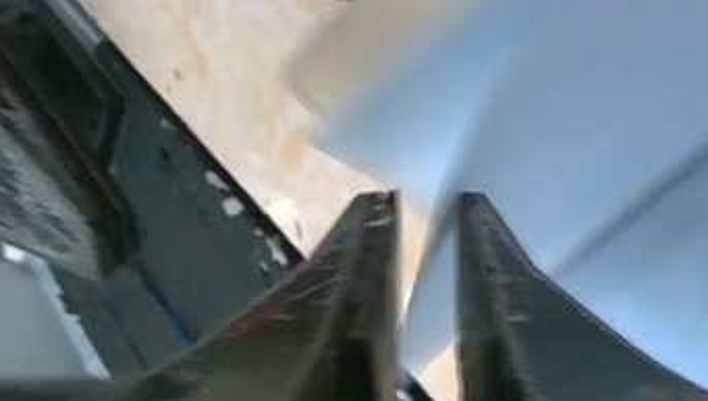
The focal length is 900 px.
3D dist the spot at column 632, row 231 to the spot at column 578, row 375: 9.6 cm.
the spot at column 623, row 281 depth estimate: 17.1 cm.
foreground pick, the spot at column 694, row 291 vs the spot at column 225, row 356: The spot at column 225, row 356.
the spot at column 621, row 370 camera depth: 7.8 cm.
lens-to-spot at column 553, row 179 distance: 16.2 cm.
